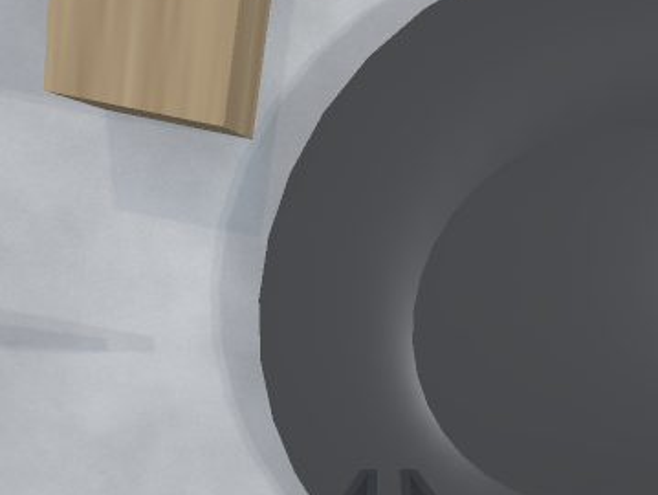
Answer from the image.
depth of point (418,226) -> That's 6.6 inches.
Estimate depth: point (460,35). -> I'd estimate 6.2 inches.
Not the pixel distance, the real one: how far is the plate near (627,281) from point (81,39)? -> I'd say 6.4 inches.
